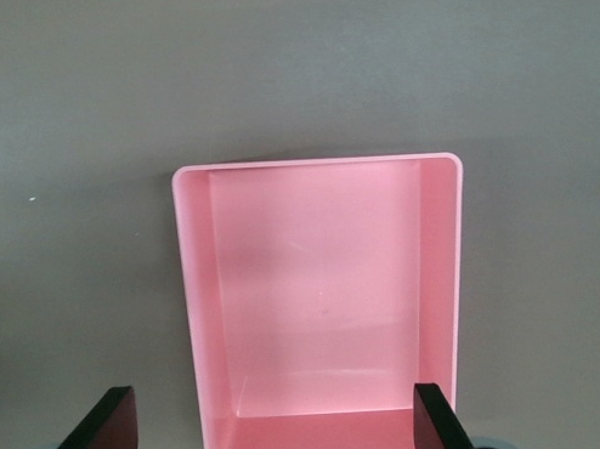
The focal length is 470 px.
> What's the depth of the point at (50, 216) in this frame? Report lengths in inches.
about 19.6 in
> Say the depth of the point at (207, 376). Report lengths in inches.
about 18.1 in
> the depth at the point at (545, 69)? Report lengths in inches.
about 18.0 in
> In the actual world, the point at (152, 50) is how far from the point at (207, 376)? Report lengths in inches.
about 12.7 in
> depth of the point at (329, 324)
Report lengths in inches.
about 20.8 in
> Between the point at (545, 69) and the point at (572, 284), how far is it? Report lengths in inches.
about 9.3 in
> Depth reading at the point at (572, 284)? Report lengths in inches.
about 20.3 in
